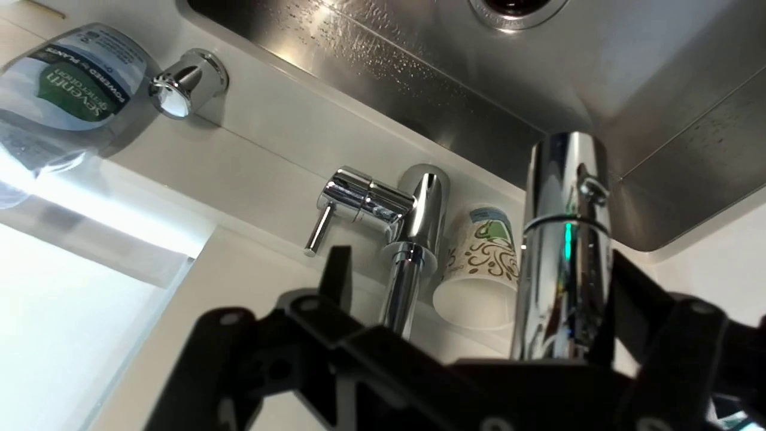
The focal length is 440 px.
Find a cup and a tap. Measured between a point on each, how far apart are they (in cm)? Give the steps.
Cup: at (474, 294), depth ≈ 42.4 cm
Tap: at (403, 210), depth ≈ 41.2 cm
Difference in the image plane ≈ 10.7 cm
Depth difference = 42.4 - 41.2 = 1.2 cm
Straight-line distance = √(difference in the image plane² + depth difference²) = √(10.7² + 1.2²) = 10.8 cm
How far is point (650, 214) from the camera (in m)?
0.573
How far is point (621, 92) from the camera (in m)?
0.565
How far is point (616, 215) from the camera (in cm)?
58.1
